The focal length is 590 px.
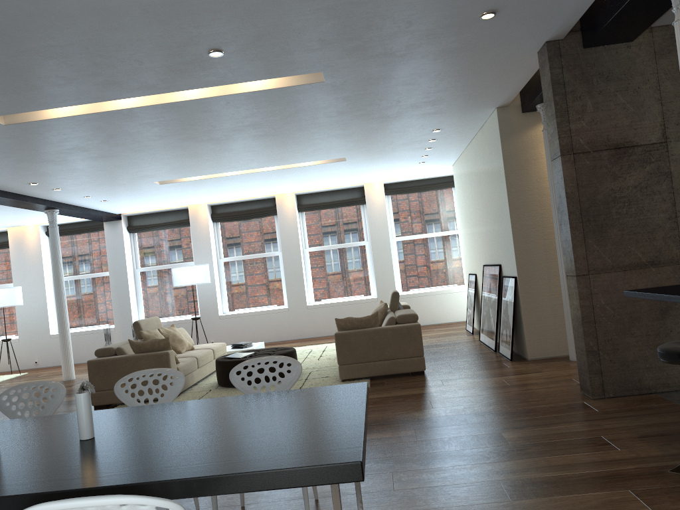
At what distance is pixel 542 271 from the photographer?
689 cm

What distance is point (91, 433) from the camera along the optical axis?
7.83 feet

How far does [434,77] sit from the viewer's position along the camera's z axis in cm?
554

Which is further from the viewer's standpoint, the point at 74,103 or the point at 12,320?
the point at 12,320

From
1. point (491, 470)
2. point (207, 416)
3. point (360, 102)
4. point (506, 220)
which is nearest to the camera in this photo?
point (207, 416)

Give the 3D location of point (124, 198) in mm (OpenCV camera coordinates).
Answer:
(-3765, -992, 10288)

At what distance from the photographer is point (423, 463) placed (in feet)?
12.4

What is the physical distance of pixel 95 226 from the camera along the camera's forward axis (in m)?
12.6

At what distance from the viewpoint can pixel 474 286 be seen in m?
9.77

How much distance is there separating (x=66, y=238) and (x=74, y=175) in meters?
5.40

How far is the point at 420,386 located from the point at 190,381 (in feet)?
10.2

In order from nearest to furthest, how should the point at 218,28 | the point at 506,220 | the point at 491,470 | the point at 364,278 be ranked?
the point at 491,470
the point at 218,28
the point at 506,220
the point at 364,278

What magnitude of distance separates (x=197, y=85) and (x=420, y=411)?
11.1 feet

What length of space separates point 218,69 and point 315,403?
3.13 metres

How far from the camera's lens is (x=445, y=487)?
3.35 metres

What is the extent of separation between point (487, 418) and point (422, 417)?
555mm

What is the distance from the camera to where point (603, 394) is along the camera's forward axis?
4.83m

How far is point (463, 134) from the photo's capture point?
27.1 ft

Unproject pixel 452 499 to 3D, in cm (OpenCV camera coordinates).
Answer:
(61, 131, 317)

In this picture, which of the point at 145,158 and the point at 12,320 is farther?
the point at 12,320

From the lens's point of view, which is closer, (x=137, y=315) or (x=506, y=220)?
(x=506, y=220)

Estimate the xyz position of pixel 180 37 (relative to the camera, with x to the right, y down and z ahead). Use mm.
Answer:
(-1088, -1482, 4013)

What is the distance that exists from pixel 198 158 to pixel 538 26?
15.5 ft
